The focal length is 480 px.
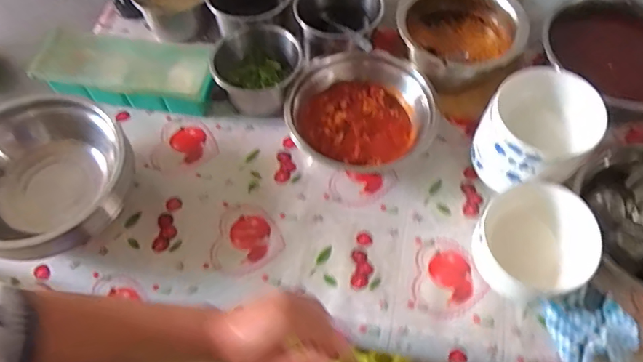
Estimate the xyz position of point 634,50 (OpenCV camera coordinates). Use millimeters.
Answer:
(495, -206, 756)

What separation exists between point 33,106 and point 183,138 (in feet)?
0.740

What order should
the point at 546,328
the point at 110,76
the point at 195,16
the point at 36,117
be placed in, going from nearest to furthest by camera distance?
the point at 546,328 → the point at 36,117 → the point at 110,76 → the point at 195,16

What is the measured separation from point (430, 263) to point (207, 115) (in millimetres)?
460

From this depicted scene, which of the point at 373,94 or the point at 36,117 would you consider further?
the point at 373,94

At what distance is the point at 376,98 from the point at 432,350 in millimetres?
421

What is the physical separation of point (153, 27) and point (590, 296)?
0.875 metres

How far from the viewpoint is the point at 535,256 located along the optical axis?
70.9 cm

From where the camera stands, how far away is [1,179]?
673mm

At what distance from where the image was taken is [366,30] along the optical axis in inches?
32.37

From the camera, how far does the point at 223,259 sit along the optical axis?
2.362 ft

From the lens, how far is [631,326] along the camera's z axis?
2.005 ft

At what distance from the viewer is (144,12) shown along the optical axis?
35.34 inches

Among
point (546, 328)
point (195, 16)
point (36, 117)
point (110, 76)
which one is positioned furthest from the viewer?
point (195, 16)

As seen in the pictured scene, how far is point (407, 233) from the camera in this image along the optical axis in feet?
2.416

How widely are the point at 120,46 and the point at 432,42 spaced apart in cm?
56.8

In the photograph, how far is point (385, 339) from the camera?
656 mm

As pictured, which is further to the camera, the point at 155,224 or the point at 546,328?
the point at 155,224

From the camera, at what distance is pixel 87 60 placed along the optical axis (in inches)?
32.39

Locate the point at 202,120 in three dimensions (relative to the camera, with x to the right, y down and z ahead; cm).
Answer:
(-20.8, -10.6, 83.8)

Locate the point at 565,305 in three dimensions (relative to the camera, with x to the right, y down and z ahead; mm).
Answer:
(330, 169, 646)

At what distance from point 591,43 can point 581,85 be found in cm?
17.8

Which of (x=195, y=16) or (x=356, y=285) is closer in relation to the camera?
(x=356, y=285)
